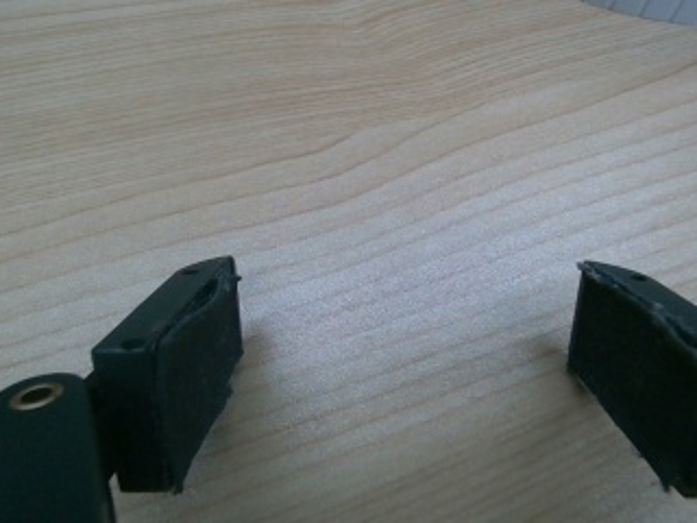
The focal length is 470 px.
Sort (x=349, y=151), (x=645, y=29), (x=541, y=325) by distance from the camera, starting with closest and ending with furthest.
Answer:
(x=541, y=325) → (x=349, y=151) → (x=645, y=29)

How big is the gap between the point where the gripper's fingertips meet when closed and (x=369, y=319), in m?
0.010

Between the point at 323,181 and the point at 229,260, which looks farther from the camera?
the point at 323,181

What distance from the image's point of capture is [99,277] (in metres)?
0.119

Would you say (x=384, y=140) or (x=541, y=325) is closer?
(x=541, y=325)

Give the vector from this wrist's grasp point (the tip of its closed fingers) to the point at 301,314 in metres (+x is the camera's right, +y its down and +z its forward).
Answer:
(-0.024, 0.005, 0.002)

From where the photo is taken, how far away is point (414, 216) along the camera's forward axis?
0.128 metres

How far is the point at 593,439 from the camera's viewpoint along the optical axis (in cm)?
10.1

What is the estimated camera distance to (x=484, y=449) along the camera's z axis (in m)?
0.100

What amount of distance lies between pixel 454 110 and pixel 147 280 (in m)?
0.101

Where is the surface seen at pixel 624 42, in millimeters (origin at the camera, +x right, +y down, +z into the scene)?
(96, -76, 160)

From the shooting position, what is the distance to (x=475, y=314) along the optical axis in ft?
0.376

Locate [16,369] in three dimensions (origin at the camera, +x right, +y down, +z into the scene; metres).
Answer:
(-0.075, 0.025, 0.109)

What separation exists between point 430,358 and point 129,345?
6.7 centimetres

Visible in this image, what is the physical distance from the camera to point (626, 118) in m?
0.144

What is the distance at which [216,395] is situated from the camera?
8.2cm

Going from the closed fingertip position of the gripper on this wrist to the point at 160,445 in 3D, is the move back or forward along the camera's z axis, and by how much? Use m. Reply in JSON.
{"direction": "back", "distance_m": 0.047}

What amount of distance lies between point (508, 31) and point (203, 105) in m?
0.107

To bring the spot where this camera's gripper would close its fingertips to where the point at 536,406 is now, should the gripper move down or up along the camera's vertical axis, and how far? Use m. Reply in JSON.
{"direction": "down", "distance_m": 0.025}

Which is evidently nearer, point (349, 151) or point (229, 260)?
point (229, 260)

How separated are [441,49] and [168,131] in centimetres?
9.2

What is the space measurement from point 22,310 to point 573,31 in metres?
0.189

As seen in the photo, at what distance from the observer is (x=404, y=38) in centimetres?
16.1

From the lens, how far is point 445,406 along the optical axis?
10.5 cm

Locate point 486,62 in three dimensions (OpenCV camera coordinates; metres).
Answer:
(0.046, -0.066, 0.156)

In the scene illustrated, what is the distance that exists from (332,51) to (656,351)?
0.132m

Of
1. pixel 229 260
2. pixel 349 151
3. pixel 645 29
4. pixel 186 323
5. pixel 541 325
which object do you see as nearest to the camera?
pixel 186 323
